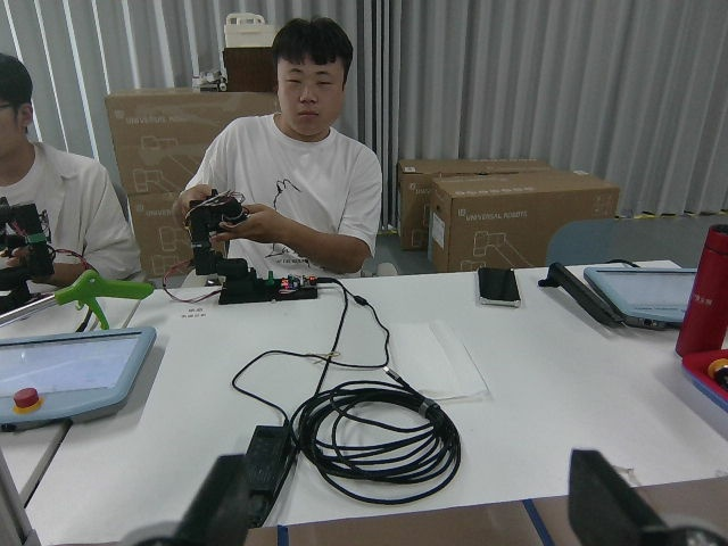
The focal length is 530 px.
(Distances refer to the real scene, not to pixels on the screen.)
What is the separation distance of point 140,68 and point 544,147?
8.021 feet

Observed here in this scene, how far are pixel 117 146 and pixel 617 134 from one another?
9.785 feet

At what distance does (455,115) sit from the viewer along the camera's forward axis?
10.672 feet

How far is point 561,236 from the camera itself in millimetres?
2773

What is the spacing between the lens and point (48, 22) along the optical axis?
8.943 ft

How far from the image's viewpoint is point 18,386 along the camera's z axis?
0.759m

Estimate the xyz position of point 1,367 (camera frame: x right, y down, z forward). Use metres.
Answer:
(-0.556, 0.145, 0.802)

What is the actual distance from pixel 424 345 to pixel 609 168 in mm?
3139

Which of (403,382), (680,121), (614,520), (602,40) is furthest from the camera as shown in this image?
(680,121)

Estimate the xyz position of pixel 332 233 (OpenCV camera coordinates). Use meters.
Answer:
(-0.089, -0.104, 1.404)

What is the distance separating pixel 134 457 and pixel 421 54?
2919 mm

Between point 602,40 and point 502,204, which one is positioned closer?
point 502,204

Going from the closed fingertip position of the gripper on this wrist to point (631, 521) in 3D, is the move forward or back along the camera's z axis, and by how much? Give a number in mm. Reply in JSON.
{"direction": "back", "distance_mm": 49}

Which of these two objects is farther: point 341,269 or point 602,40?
point 602,40

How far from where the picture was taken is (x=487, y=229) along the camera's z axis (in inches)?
106.07

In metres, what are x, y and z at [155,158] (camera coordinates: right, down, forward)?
(-1.051, -0.570, 2.635)

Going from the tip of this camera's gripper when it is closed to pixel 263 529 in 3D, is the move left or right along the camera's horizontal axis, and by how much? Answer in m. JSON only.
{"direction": "left", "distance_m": 0.107}

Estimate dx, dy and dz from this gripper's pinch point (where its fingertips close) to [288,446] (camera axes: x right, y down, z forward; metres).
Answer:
(-0.109, 0.159, 0.502)

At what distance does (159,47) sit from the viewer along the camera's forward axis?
284.3 centimetres

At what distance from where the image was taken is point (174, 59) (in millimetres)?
2878

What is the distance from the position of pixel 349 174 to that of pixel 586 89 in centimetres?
249.2

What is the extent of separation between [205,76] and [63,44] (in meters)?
0.866

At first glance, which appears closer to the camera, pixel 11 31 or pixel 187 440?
pixel 187 440

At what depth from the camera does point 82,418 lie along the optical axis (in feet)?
2.413

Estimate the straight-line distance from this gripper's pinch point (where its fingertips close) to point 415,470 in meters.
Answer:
0.519

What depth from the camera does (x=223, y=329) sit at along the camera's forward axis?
0.964 m

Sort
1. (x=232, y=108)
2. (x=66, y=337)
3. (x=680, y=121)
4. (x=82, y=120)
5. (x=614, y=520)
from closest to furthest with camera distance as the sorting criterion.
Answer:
(x=614, y=520)
(x=66, y=337)
(x=232, y=108)
(x=82, y=120)
(x=680, y=121)
